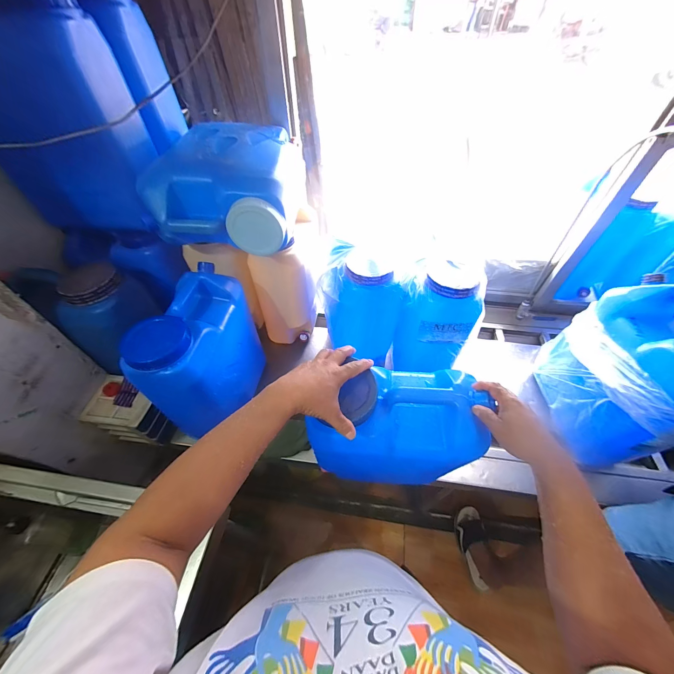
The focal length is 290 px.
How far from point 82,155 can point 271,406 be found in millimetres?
804

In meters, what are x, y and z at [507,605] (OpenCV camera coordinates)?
(0.643, 1.011, 1.092)

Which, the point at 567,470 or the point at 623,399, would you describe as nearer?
the point at 567,470

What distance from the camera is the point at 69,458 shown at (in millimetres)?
763

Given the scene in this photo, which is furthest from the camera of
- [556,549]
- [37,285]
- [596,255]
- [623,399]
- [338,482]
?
[338,482]

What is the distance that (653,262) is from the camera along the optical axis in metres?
1.061

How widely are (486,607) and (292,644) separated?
1.335 meters

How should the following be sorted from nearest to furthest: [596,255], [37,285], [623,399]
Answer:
1. [623,399]
2. [37,285]
3. [596,255]

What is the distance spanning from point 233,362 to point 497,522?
131.1cm

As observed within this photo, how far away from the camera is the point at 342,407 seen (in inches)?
18.41

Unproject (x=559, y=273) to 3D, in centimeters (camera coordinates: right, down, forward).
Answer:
(84.2, -24.1, 109.8)

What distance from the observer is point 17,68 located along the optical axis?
2.004 ft

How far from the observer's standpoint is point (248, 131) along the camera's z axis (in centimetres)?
77.1

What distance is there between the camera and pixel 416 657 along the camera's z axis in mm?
215

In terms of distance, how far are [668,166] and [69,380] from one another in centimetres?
195.5

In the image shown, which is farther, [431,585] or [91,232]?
[431,585]

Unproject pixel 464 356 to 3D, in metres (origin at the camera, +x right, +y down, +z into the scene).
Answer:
(0.550, 0.083, 1.247)

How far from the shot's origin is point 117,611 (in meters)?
0.222

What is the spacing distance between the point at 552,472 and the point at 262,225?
651 millimetres

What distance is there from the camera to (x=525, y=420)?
408mm

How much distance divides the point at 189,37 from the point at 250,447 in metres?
1.493

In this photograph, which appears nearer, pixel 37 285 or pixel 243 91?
pixel 37 285

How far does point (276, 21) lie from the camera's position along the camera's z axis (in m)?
0.700
